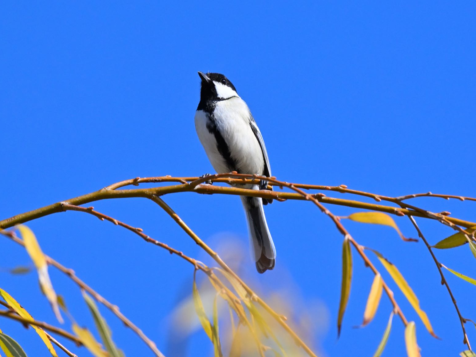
Operator: Can you estimate how long the bird at 237,153 is (cm)? Roughly is fine. Number only.
Robot: 13
